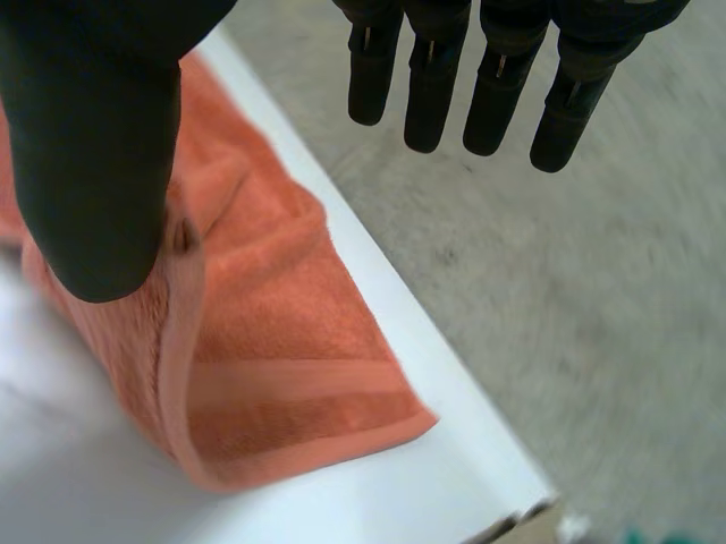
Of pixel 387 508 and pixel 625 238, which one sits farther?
pixel 625 238

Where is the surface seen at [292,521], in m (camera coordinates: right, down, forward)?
(-0.035, 0.131, 0.230)

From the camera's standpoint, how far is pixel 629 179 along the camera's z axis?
52.4 cm

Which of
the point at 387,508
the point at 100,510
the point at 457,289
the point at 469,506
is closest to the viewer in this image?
the point at 100,510

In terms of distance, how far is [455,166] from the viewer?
61.0 centimetres

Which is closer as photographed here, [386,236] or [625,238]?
[625,238]

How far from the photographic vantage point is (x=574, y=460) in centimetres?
55.7

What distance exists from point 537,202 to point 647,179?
0.401 ft

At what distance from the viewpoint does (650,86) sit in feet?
1.686

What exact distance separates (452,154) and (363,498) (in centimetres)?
46.4

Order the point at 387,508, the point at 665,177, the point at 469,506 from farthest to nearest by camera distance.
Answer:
the point at 665,177 > the point at 469,506 > the point at 387,508

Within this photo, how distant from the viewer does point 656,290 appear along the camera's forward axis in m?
0.515

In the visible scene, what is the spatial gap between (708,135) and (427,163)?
0.323m

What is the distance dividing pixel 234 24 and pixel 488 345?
0.675 m

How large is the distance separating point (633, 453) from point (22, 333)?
61.4 cm

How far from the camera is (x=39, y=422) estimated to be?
170 mm

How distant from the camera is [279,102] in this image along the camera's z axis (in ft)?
2.395

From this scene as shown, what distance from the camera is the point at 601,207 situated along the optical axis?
53.7cm

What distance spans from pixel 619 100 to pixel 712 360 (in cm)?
31.7

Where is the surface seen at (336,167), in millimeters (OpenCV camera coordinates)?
(-35, -156, 688)

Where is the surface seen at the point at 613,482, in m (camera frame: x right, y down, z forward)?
(0.310, 0.261, 0.539)

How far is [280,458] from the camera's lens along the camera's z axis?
251 mm
